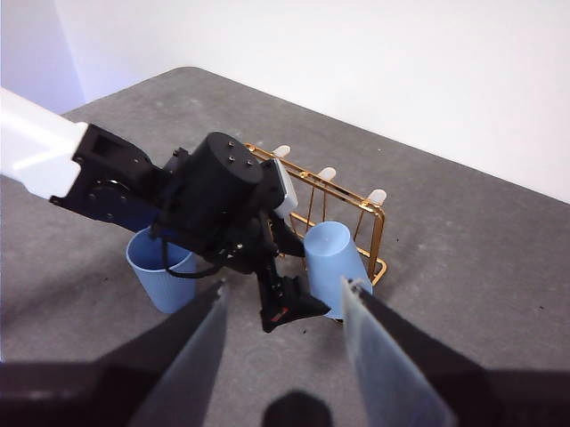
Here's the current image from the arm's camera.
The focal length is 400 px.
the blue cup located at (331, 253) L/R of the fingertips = right
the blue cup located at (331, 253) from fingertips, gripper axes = 1.5 inches right, 3.9 inches down, 8.7 inches forward
